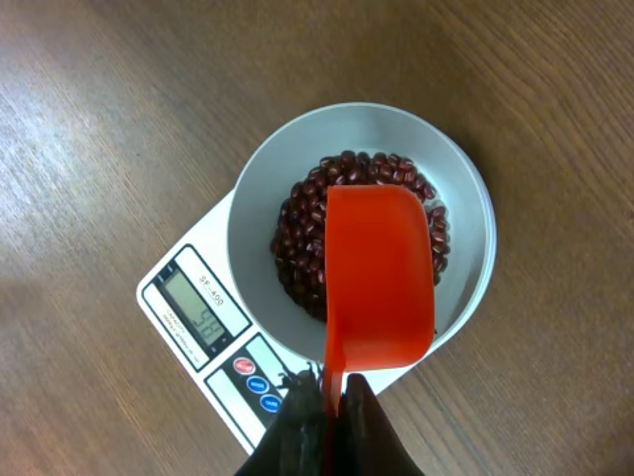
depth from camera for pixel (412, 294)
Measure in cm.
9.5
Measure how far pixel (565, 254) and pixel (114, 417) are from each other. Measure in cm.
32.9
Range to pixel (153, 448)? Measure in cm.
31.2
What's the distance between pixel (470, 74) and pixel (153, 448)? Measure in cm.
33.4
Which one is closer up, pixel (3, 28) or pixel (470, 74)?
pixel (470, 74)
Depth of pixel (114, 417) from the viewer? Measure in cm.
32.0
